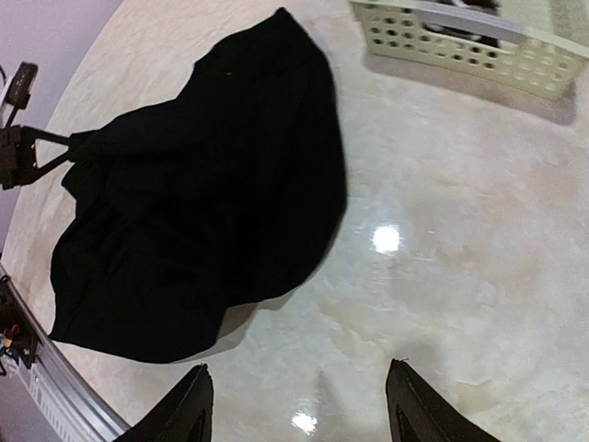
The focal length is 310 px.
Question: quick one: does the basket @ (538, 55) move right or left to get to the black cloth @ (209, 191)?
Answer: left

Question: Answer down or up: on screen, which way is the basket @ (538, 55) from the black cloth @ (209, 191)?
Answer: up

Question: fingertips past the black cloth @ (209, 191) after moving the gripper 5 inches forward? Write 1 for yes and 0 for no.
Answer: 0

